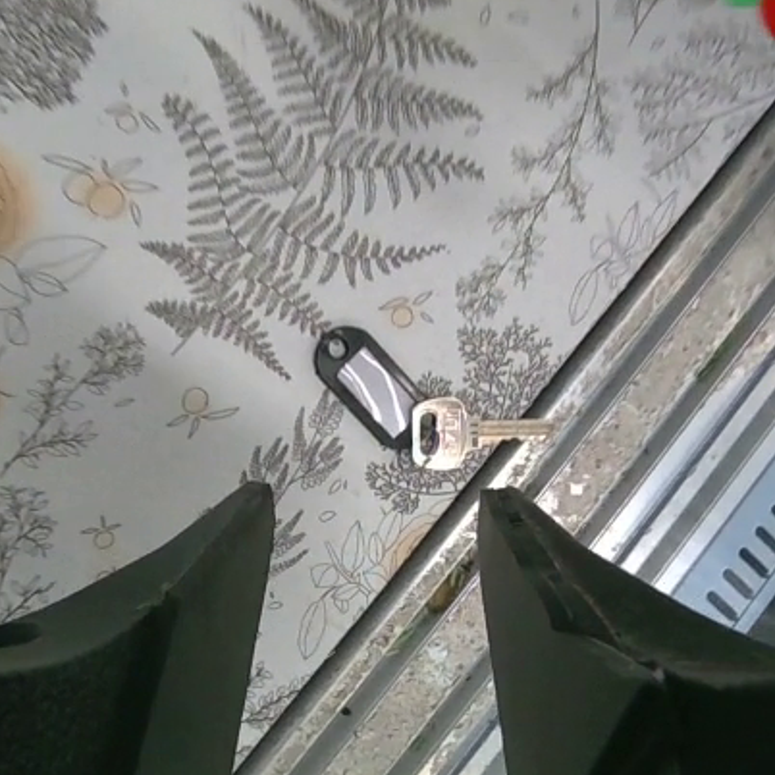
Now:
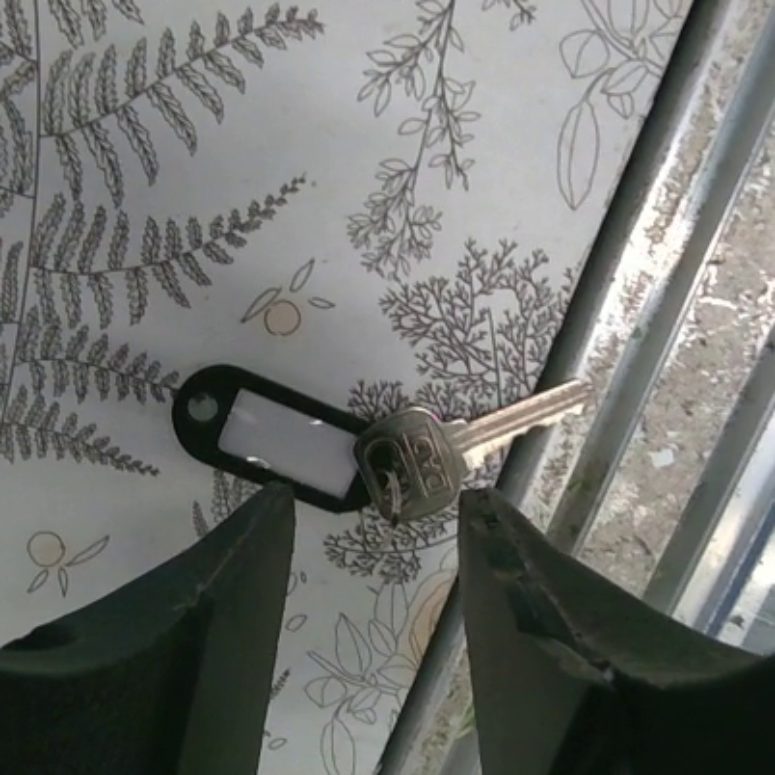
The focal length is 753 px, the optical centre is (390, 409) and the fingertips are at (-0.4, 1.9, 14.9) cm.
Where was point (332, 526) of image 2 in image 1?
[378, 456]
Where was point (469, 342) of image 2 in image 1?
[496, 374]
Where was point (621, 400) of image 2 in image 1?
[563, 444]
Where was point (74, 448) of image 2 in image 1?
[247, 342]
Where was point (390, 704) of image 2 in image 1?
[361, 601]
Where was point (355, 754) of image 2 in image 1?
[322, 634]
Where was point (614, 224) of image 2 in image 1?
[589, 341]
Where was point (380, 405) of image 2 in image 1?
[435, 391]
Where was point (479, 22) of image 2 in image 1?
[557, 210]
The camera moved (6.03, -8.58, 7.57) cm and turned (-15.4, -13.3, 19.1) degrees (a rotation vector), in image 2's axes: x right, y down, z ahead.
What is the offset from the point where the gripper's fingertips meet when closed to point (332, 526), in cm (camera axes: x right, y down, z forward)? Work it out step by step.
In image 1: (378, 456)
Lens distortion: small
Corrected for the turn = (378, 456) rotated by (15.4, 13.3, -19.1) degrees = (537, 224)
Parallax in y = 224 − 526 = -302 px
Pixels from centre = 224 − 409 = -185 px
Depth = (focal length × move down − pixels from centre × move ahead) ÷ parallax = (753 × (-8.58) − (-185) × 7.57) ÷ (-302) = (-6460.74 − (-1400.45)) ÷ (-302) = -5060.29 ÷ (-302) = 16.8 cm
Right of the camera = (x − centre x) × depth ÷ focal length = (332 − 390) × 16.8 ÷ 753 = -1.3 cm
Down from the camera = (y − centre y) × depth ÷ focal length = (526 − 409) × 16.8 ÷ 753 = 2.6 cm
From the fingertips = (right, down, depth) − fingertips = (-1.3, 2.6, 16.8) − (-0.4, 1.9, 14.9) = (-0.9, 0.7, 1.9) cm
Between the fingers? no
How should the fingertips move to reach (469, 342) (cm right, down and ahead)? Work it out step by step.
In image 1: (496, 374)
Lens distortion: small
Corrected for the turn = (496, 374) rotated by (15.4, 13.3, -19.1) degrees = (637, 88)
Parallax in y = 88 − 342 = -254 px
Pixels from centre = 88 − 409 = -321 px
Depth = (focal length × move down − pixels from centre × move ahead) ÷ parallax = (753 × (-8.58) − (-321) × 7.57) ÷ (-254) = (-6460.74 − (-2429.97)) ÷ (-254) = -4030.77 ÷ (-254) = 15.9 cm
Right of the camera = (x − centre x) × depth ÷ focal length = (469 − 390) × 15.9 ÷ 753 = 1.7 cm
Down from the camera = (y − centre y) × depth ÷ focal length = (342 − 409) × 15.9 ÷ 753 = -1.4 cm
From the fingertips = (right, down, depth) − fingertips = (1.7, -1.4, 15.9) − (-0.4, 1.9, 14.9) = (2.1, -3.3, 1.0) cm
Between the fingers? no
